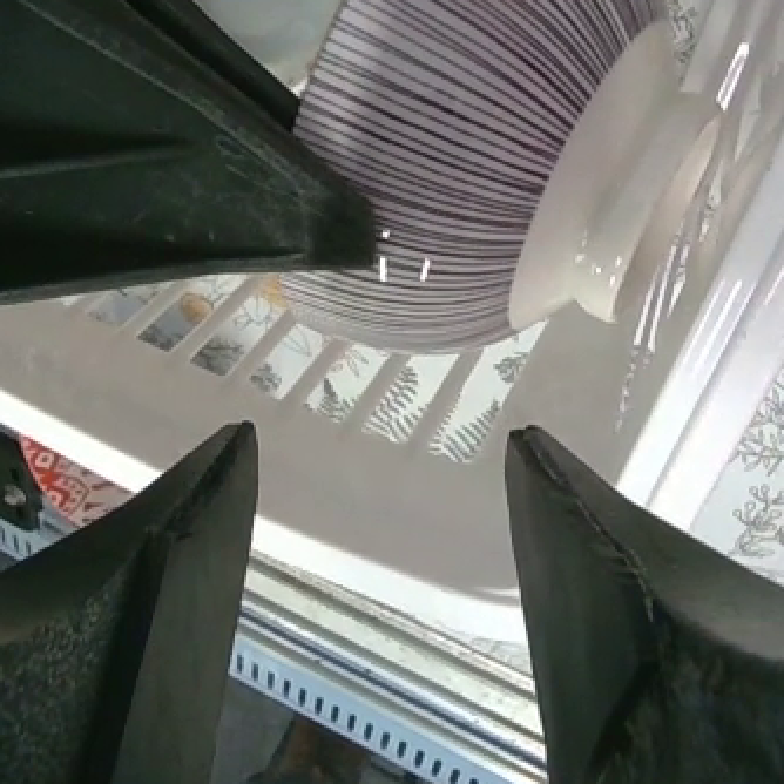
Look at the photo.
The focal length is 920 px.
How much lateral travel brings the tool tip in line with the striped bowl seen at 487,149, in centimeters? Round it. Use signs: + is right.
2
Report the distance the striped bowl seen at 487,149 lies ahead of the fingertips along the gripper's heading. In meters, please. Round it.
0.04
